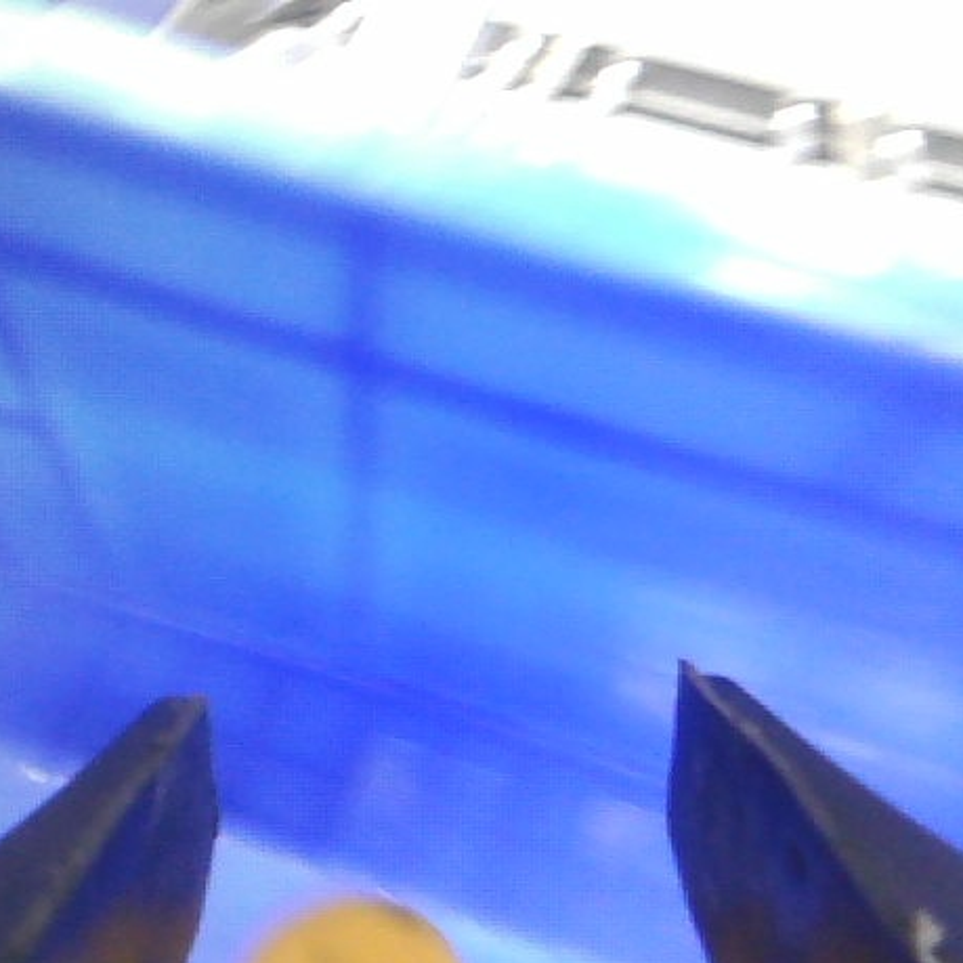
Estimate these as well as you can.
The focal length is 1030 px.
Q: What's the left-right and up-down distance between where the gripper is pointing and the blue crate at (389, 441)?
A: 0.9cm to the left and 1.8cm up in the tool frame.
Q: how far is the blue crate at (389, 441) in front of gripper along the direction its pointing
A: Approx. 5.9cm.
